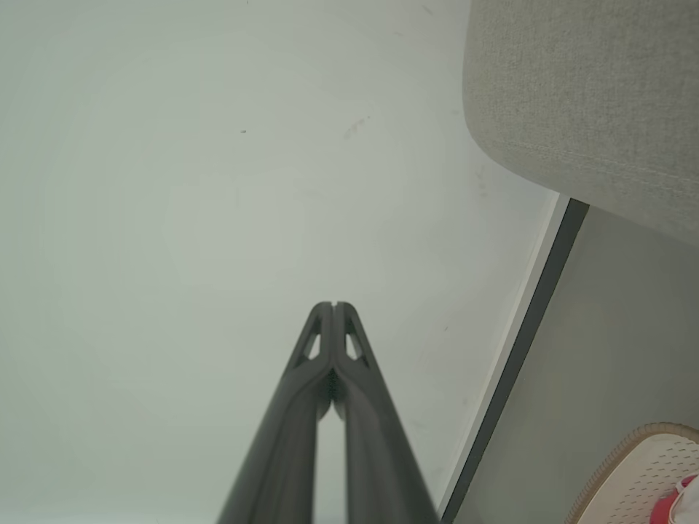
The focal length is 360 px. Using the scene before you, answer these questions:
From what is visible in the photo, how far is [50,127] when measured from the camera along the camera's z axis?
512 mm

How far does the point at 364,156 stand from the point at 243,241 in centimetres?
24.9

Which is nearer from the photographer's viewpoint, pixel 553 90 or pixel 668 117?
pixel 668 117

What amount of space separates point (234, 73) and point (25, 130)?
32.6 cm

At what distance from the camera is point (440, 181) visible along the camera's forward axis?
604 millimetres

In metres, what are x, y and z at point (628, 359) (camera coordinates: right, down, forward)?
(0.432, 0.152, 0.544)

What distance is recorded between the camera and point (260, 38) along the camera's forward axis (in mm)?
504

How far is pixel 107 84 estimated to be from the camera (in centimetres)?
50.2

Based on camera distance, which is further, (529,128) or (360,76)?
(360,76)

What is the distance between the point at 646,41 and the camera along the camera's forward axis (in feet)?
0.57

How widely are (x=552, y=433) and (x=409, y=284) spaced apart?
414 mm

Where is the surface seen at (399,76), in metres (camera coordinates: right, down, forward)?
(0.070, -0.272, 0.539)

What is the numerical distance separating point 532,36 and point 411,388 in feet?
2.21

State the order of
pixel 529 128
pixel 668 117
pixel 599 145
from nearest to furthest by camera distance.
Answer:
1. pixel 668 117
2. pixel 599 145
3. pixel 529 128

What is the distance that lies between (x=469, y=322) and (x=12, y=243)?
33.09 inches

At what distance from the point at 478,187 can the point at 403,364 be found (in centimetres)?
38.2

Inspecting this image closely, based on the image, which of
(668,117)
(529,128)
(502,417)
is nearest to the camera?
(668,117)

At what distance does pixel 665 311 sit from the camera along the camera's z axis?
495 mm

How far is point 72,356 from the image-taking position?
66.2 cm

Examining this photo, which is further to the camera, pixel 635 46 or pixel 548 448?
pixel 548 448

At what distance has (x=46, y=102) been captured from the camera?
1.636ft

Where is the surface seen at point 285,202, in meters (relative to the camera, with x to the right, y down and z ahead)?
(-0.110, -0.099, 0.594)

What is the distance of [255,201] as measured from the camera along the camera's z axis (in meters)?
0.59
